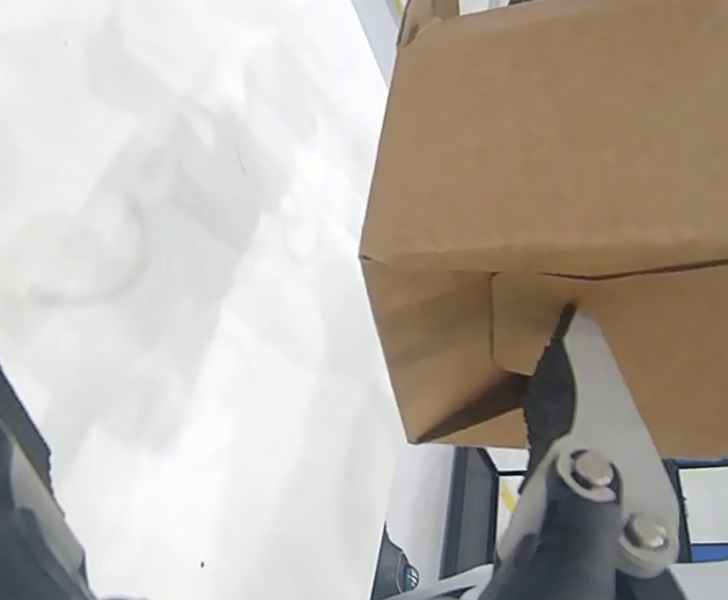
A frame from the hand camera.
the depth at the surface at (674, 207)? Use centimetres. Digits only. 10.0
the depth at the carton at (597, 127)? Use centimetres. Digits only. 11.3
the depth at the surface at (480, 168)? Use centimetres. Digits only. 11.3
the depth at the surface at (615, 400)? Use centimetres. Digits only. 10.3
